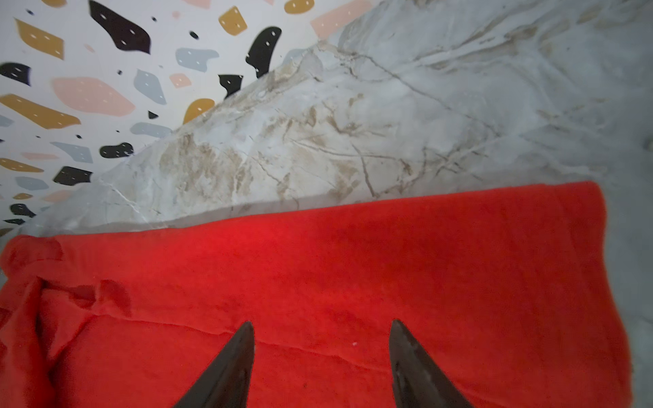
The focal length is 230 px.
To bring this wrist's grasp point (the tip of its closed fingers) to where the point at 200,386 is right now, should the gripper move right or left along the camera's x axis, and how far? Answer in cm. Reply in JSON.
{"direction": "left", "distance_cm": 3.2}

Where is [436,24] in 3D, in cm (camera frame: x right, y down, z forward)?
(8.3, -11.9, 16.5)

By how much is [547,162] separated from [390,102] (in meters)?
0.095

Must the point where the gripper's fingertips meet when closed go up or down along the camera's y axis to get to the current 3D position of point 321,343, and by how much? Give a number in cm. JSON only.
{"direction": "down", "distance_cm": 3.2}

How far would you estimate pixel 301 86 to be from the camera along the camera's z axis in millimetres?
203

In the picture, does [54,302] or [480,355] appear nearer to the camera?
[480,355]

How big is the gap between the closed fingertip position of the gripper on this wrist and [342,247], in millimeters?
58

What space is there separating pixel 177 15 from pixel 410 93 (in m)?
0.200

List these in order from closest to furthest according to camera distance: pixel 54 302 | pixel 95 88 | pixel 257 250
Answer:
1. pixel 257 250
2. pixel 95 88
3. pixel 54 302

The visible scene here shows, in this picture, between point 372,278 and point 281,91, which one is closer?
point 372,278

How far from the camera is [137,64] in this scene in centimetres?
22.1

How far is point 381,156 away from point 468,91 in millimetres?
65

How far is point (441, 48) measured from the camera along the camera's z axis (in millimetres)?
159

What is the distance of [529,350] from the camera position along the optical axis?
105 mm

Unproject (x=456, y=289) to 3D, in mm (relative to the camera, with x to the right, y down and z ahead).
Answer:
(70, 43, 119)

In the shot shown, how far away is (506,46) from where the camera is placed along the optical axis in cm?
14.3

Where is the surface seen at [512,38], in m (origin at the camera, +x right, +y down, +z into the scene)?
(0.119, -0.095, 0.142)

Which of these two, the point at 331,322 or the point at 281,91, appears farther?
the point at 281,91

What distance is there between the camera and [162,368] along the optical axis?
0.615 feet

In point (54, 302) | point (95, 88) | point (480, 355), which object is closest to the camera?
point (480, 355)

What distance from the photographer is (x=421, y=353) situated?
7.4cm

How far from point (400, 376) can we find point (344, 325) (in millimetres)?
61

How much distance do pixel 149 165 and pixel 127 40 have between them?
11.9 centimetres

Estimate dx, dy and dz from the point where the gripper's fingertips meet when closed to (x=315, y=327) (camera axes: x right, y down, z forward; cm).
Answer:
(-0.3, 2.4, 5.1)

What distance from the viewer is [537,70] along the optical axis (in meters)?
0.133

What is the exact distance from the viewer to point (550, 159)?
0.121 meters

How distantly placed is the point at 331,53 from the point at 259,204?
5.40 inches
